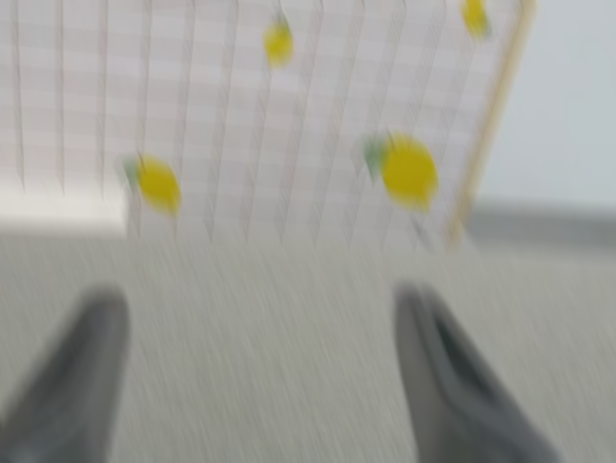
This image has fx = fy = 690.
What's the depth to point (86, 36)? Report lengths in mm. 772 millimetres
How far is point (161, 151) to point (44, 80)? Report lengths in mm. 165 millimetres
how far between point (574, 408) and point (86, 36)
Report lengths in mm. 673 millimetres
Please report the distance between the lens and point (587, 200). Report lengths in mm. 1239 millimetres
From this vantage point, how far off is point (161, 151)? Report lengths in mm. 858 millimetres
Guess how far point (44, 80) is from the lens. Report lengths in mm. 785 millimetres
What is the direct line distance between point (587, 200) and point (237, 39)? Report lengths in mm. 728 millimetres
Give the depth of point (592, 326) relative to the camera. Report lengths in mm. 364 millimetres
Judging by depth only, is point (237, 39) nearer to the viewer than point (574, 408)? no
